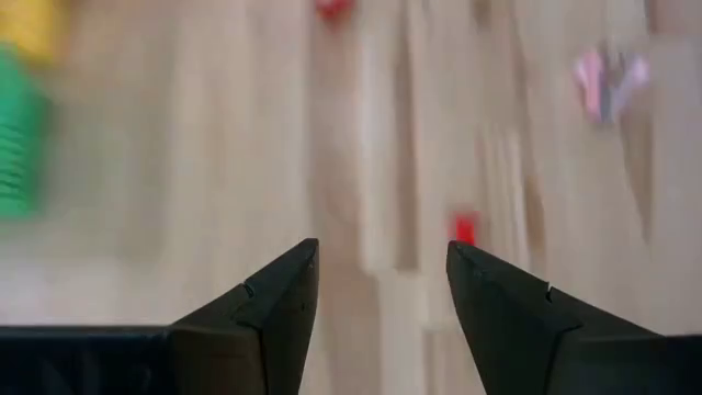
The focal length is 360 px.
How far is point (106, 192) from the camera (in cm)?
25.8
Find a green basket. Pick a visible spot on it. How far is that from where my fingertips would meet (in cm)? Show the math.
Where the fingertips would meet: pixel (386, 262), depth ≈ 11.0 cm
Green basket: pixel (23, 100), depth ≈ 23.1 cm
Forward = object depth - fingertip depth = 23.1 - 11.0 = 12.1 cm
Right of the fingertips ≈ -22.6 cm
Down from the fingertips ≈ -8.5 cm
Distance = sqrt(forward^2 + right^2 + down^2) = sqrt(12.1^2 + (-22.6)^2 + (-8.5)^2) = 27.0 cm
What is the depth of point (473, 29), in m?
0.310
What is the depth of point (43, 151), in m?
0.254
